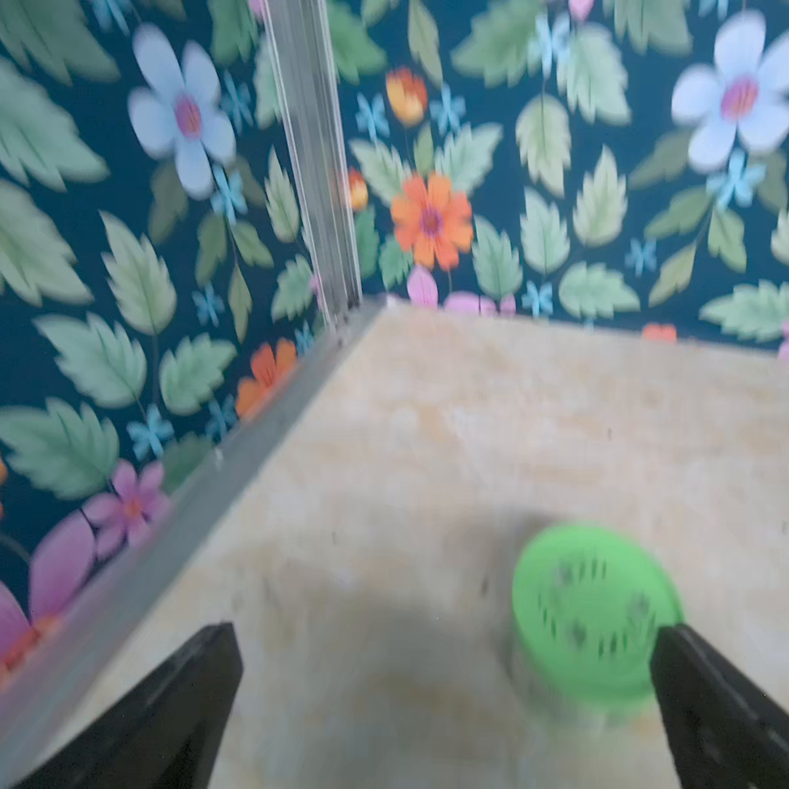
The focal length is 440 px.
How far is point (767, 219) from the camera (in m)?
0.378
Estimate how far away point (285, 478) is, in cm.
30.9
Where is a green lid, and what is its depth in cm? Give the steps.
Position in the image: (593, 593)
Opposite edges: (560, 693), (621, 537)
Size in pixels = √((621 − 560)² + (693 − 537)²) = 168 px
Physical size ≈ 7.4 cm
Distance = focal length × physical size ÷ size in pixels = 440 × 7.4 ÷ 168 = 19.4 cm
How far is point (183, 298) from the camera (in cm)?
33.9
